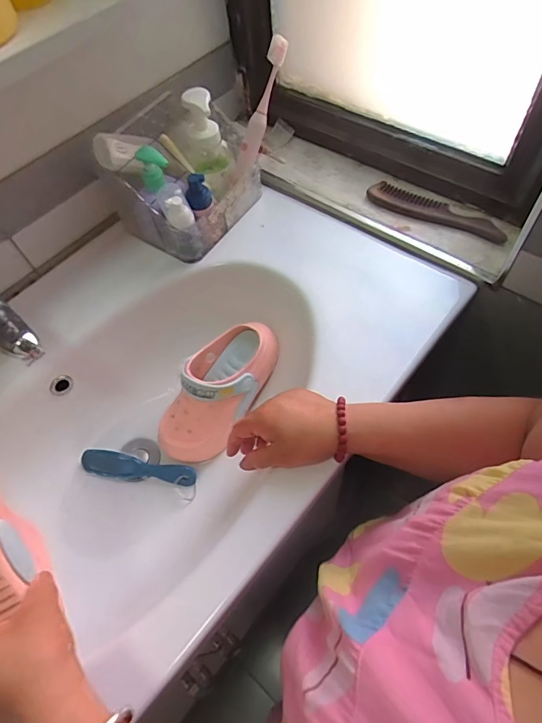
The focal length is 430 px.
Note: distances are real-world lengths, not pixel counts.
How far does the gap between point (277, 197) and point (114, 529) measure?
52.9 centimetres

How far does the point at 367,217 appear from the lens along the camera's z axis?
1.957 feet

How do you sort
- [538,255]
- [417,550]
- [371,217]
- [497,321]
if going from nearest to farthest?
[417,550] < [538,255] < [497,321] < [371,217]

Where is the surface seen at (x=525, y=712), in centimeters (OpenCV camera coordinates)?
(10.3, 14.2, 17.3)

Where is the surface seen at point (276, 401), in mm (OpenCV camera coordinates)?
(5, 40, 428)

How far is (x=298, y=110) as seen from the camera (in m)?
0.680

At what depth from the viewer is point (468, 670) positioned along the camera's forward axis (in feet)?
0.653

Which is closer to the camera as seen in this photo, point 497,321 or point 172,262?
point 497,321

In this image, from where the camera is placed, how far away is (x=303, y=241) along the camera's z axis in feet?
1.987

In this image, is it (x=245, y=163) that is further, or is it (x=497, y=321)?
(x=245, y=163)

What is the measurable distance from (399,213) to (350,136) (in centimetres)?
15.8

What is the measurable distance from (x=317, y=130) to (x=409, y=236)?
0.835 feet

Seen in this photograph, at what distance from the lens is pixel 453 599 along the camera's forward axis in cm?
23.8

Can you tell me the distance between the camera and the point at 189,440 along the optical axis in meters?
0.572

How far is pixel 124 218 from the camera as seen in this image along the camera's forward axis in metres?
0.632

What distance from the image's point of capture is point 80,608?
475mm

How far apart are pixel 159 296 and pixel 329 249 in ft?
0.818

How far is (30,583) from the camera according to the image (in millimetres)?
345

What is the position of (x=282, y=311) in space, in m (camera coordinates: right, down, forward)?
(0.016, -0.070, 0.597)

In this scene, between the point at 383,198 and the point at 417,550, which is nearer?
the point at 417,550

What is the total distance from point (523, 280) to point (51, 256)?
615 mm

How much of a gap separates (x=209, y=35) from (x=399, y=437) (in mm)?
629

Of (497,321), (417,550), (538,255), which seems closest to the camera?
(417,550)
